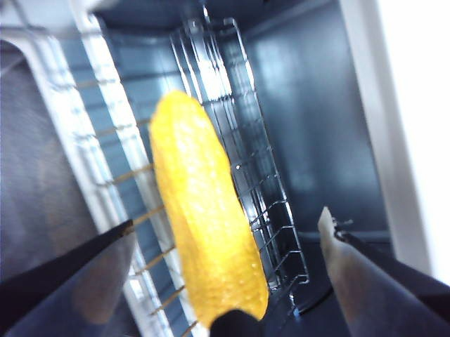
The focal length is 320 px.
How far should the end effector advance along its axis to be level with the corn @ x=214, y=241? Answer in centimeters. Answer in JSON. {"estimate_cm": 2.6}
